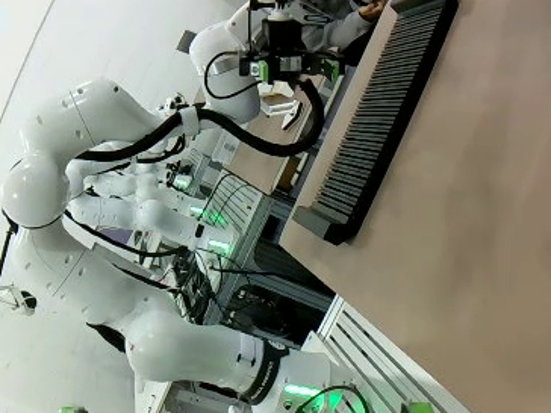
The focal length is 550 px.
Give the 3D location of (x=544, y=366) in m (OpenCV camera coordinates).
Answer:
(0.235, 0.132, 0.418)

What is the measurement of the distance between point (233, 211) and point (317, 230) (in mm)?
1486

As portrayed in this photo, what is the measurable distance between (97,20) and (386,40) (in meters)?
4.368

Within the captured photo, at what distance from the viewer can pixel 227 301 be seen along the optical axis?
204.4cm

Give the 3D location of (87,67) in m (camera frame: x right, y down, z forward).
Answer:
(-1.721, -1.324, 4.758)

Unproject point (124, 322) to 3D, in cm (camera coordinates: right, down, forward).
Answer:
(-25.6, 19.7, 89.1)

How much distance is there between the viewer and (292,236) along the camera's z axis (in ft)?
3.614

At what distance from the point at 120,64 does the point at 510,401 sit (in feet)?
16.207

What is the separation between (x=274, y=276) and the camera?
2.120 metres

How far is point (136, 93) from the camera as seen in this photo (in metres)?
4.940

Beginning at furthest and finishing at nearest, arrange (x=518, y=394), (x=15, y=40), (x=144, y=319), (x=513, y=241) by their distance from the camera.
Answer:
1. (x=15, y=40)
2. (x=144, y=319)
3. (x=513, y=241)
4. (x=518, y=394)

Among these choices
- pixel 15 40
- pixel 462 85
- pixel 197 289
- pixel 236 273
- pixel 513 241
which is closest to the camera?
pixel 513 241

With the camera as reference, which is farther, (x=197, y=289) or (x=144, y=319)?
(x=197, y=289)

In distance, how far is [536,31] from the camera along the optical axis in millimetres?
608

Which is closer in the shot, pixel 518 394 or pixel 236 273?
pixel 518 394

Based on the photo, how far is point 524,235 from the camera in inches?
20.10

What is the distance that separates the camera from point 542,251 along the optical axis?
0.477 meters

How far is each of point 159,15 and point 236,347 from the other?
4523 mm

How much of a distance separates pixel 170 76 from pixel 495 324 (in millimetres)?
4845

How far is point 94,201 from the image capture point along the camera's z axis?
213.1cm

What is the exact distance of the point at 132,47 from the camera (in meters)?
4.843

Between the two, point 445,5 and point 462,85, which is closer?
point 462,85

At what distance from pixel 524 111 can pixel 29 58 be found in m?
4.902
